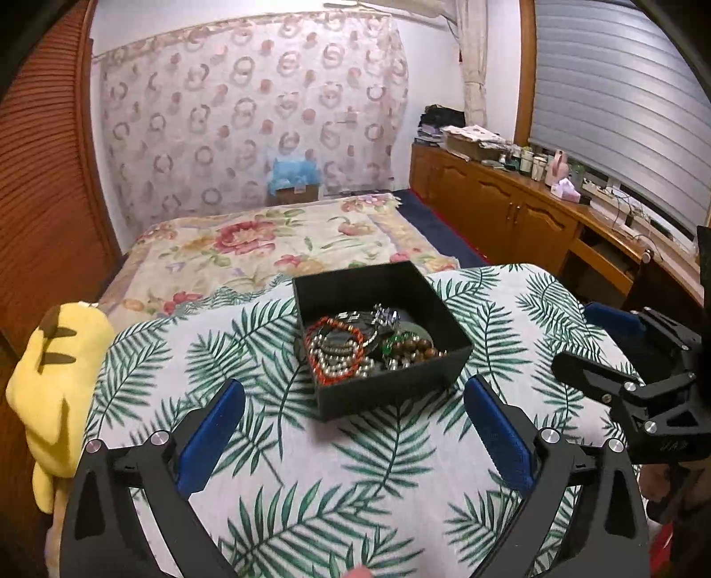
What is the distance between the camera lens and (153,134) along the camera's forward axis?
123.1 centimetres

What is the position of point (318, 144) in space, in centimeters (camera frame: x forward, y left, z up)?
(176.4, 26.4, 116.5)

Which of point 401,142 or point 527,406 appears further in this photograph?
point 401,142

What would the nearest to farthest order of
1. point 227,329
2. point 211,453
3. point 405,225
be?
point 211,453 < point 227,329 < point 405,225

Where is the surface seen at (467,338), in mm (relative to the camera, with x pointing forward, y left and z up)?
(208, -91, -29)

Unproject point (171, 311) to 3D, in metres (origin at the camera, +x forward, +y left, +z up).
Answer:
(0.678, 0.541, -0.024)

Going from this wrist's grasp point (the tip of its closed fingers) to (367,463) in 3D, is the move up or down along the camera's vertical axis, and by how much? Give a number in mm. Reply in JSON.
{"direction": "down", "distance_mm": 88}

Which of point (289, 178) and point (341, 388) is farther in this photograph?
point (289, 178)

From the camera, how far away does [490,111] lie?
1509 mm

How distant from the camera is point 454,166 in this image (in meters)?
1.596

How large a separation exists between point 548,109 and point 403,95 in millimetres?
1097

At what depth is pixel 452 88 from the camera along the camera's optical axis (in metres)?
1.646

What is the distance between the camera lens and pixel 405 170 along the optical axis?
2.102 meters

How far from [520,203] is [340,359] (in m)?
1.428

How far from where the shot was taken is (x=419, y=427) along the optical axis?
0.206m

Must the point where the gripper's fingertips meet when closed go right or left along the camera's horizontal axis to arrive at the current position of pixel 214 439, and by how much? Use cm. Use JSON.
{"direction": "left", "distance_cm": 4.9}

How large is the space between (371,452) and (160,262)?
104.3cm

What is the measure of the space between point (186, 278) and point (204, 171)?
4.070 feet

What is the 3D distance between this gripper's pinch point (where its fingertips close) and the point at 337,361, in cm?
10.7

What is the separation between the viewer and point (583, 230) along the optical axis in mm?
895

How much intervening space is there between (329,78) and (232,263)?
157.0 centimetres

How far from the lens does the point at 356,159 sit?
1892 millimetres

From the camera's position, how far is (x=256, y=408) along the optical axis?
21.4cm

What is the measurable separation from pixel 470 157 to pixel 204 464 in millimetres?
1881

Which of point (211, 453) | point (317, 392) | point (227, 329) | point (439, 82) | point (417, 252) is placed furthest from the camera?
point (439, 82)

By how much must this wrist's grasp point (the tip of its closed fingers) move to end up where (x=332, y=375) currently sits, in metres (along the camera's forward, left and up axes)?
(0.098, 0.019, -0.027)

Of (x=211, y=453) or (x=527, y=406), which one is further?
(x=527, y=406)
